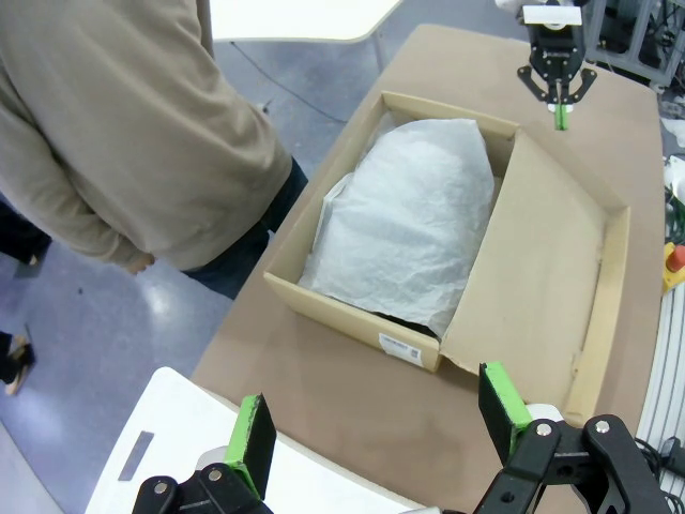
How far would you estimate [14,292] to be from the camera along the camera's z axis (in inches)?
81.24

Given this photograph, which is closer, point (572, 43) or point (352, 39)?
point (572, 43)

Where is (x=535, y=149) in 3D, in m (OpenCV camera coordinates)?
(0.263, -0.155, 0.470)

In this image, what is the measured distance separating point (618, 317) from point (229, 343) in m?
0.558

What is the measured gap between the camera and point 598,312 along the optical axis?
446mm

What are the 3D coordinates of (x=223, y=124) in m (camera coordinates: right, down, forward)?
(-0.195, -0.226, 0.587)

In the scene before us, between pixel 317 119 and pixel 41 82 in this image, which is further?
pixel 317 119

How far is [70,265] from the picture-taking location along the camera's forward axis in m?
2.023

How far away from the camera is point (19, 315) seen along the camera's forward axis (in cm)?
196.3

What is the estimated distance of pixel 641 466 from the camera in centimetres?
6.2

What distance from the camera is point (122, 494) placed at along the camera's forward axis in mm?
356

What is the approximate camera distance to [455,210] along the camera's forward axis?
467 mm

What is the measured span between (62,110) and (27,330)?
7.691 feet

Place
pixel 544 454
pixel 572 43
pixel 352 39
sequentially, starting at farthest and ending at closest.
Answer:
1. pixel 352 39
2. pixel 572 43
3. pixel 544 454

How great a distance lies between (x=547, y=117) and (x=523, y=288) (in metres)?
0.403

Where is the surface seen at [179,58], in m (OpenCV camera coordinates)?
(-0.239, -0.299, 0.479)

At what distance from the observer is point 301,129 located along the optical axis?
1.945 m

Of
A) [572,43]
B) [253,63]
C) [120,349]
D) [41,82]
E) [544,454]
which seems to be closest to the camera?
[544,454]

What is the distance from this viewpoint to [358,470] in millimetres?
431

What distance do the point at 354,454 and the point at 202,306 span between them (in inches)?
56.18

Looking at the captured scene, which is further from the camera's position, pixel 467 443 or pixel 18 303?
pixel 18 303

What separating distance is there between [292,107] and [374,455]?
1.965 metres

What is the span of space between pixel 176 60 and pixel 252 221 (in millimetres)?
357
